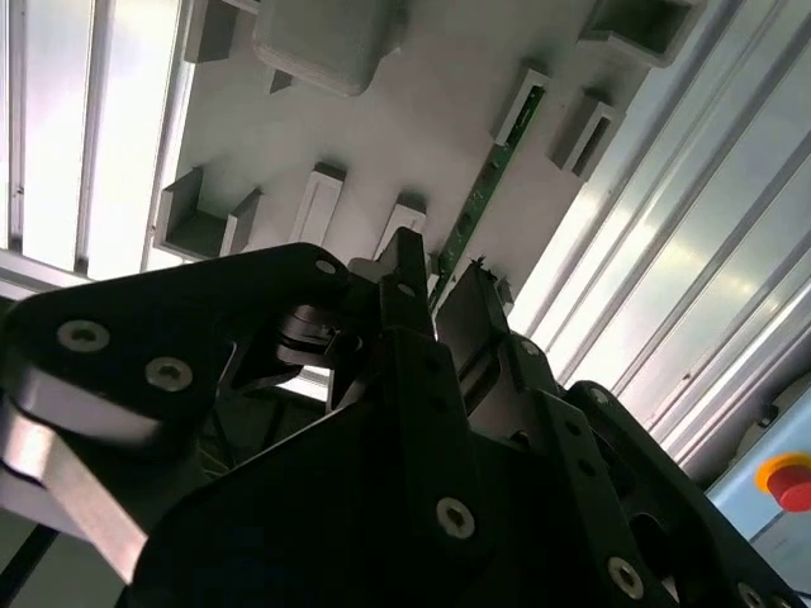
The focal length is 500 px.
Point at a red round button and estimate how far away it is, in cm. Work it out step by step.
Location: (790, 481)
Opposite edges: (788, 466), (788, 511)
Size in the image = 511 - 466 = 45 px
Real size: about 2.7 cm
Distance from the camera = focal length * real size / size in the image = 500 * 2.7 / 45 = 30.0 cm
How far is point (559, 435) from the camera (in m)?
0.087
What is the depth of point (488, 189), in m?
0.263
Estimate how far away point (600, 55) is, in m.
0.238
